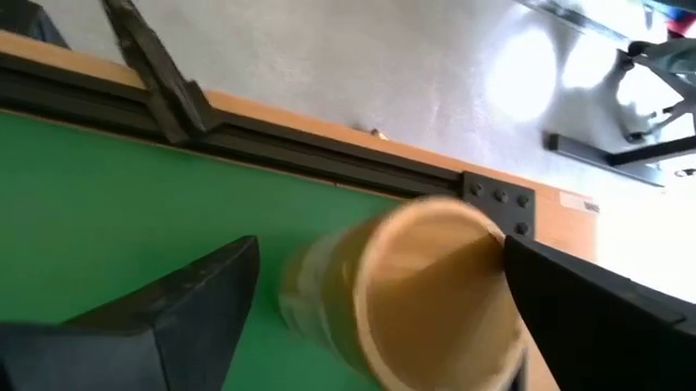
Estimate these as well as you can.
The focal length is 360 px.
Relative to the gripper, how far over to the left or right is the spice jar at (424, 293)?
0.011 m to the right
